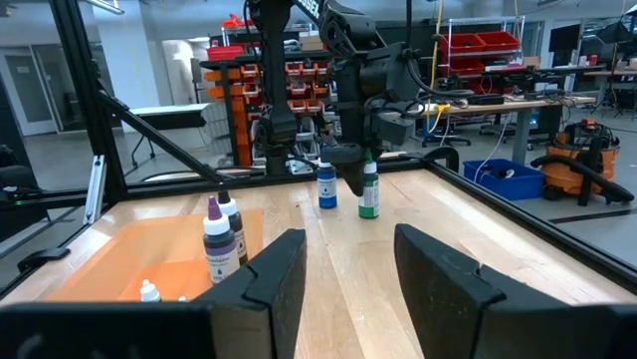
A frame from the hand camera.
<question>Camera distance of the blue bottle located at (x=326, y=186)? Reply in plain English.</question>
<answer>About 0.58 metres from the camera.</answer>
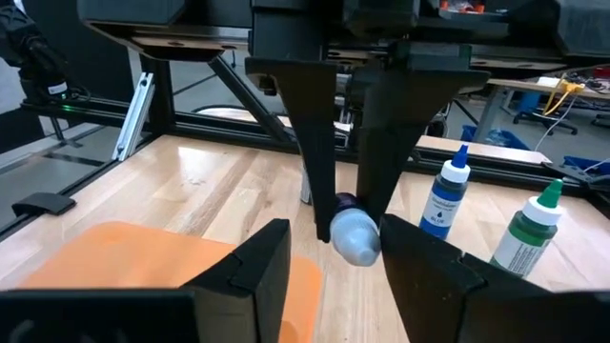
<question>Camera distance of the point at (x=504, y=59)? Reply in plain English.</question>
<answer>About 0.12 metres from the camera.</answer>
